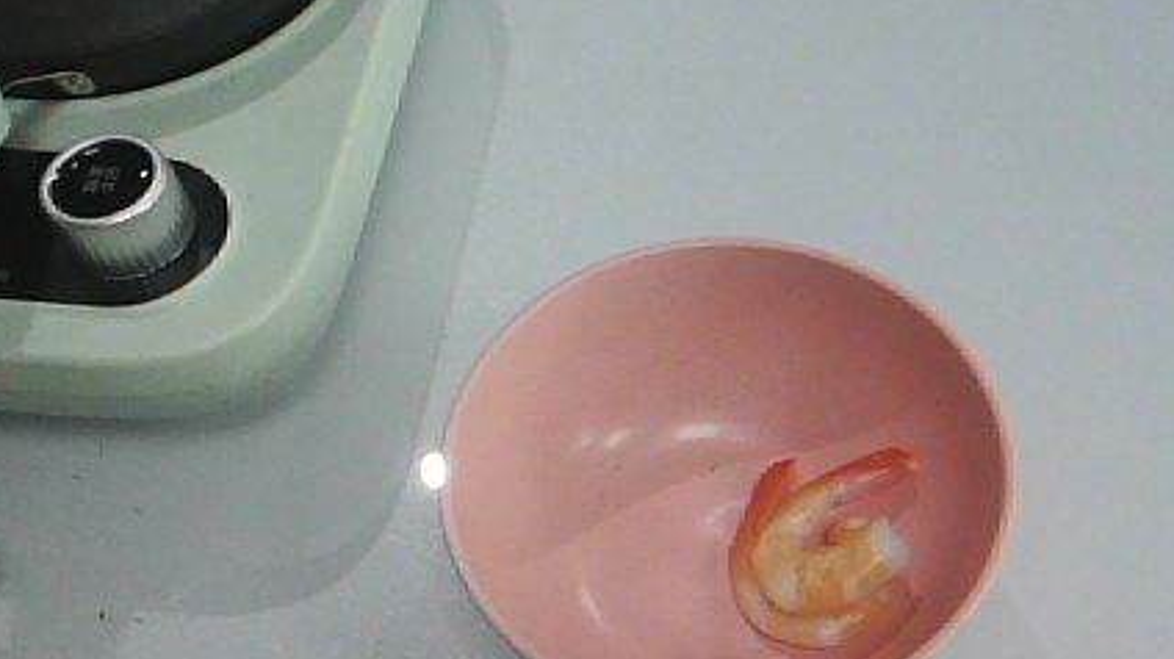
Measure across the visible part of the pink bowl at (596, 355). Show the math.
Actual size ≈ 13.1 cm
Opposite edges: (444, 485), (1012, 485)
Size in pixels = 1012 − 444 = 568 px
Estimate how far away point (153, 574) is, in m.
0.379
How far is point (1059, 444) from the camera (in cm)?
38.6
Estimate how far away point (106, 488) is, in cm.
39.4
